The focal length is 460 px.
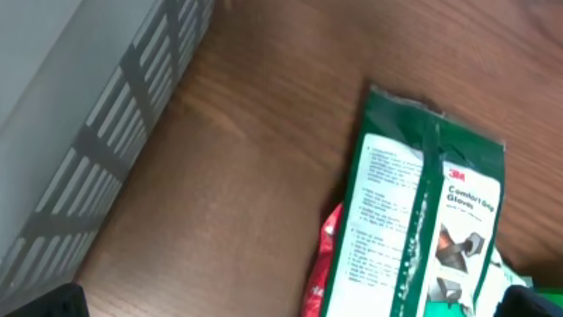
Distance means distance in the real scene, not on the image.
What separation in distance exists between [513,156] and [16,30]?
458 mm

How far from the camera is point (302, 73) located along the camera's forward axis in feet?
1.354

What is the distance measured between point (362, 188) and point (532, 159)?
193 millimetres

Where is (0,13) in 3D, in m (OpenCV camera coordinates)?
(-0.236, -0.122, 0.380)

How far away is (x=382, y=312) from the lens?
0.337 m

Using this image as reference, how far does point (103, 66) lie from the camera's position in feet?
0.612

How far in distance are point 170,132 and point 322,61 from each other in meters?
0.151

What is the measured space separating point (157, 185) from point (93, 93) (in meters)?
0.201

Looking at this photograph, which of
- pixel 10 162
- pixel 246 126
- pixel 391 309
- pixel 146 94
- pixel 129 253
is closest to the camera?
pixel 10 162

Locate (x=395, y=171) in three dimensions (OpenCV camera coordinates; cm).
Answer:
(9.1, 1.1, 36.5)

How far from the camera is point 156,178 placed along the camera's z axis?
378mm

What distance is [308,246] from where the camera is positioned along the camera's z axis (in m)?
0.387

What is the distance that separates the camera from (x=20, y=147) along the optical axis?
0.177 metres

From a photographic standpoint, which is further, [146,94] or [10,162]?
[146,94]

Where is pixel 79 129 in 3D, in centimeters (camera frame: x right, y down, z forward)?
(-8.0, -1.2, 18.2)

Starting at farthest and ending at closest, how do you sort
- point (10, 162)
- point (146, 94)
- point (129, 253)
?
point (129, 253), point (146, 94), point (10, 162)

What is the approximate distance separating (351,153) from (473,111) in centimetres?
13.0

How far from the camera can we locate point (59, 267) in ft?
0.867

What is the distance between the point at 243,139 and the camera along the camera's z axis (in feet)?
1.294

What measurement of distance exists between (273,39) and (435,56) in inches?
6.25

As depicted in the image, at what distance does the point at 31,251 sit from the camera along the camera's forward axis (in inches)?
7.80

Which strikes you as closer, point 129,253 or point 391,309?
point 391,309
